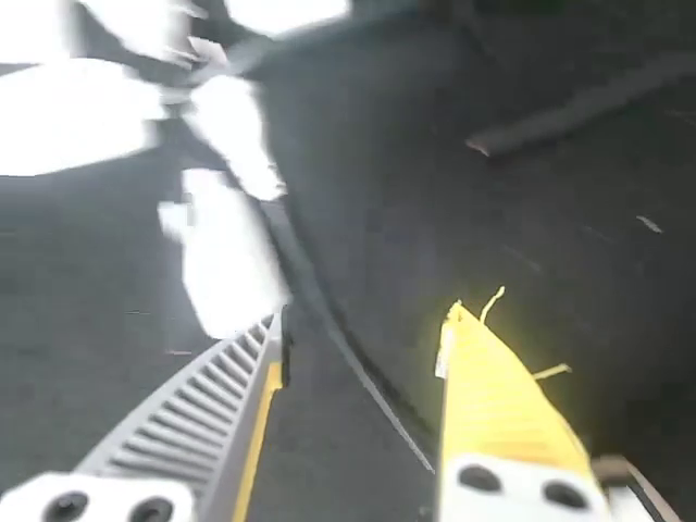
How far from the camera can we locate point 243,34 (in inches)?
6.73

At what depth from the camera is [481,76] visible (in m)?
0.17

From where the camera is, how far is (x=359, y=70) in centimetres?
17.0

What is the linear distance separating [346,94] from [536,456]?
0.431ft

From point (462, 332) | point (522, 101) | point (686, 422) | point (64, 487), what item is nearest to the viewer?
point (64, 487)

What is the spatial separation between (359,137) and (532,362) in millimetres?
109

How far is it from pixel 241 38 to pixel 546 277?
139 millimetres

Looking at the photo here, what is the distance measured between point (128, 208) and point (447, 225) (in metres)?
0.12

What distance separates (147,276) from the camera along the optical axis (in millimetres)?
204

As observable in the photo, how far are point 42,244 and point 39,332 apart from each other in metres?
0.04

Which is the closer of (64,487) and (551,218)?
(64,487)

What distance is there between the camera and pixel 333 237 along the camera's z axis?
18.8 cm

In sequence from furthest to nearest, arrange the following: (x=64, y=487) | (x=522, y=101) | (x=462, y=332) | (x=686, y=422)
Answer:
(x=686, y=422) → (x=522, y=101) → (x=462, y=332) → (x=64, y=487)

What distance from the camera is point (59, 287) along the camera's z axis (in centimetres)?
21.0

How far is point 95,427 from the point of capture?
228 mm

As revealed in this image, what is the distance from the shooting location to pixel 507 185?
0.17m

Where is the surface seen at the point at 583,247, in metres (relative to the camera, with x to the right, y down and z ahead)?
(0.089, -0.003, 0.179)

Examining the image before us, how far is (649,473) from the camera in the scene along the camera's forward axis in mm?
202

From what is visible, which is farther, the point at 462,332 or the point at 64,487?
the point at 462,332

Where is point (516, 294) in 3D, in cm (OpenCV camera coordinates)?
(6.8, 1.5, 18.6)

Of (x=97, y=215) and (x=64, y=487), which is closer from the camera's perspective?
(x=64, y=487)

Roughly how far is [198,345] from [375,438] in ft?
0.28

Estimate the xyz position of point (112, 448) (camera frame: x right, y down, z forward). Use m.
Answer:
(-0.037, 0.032, 0.082)
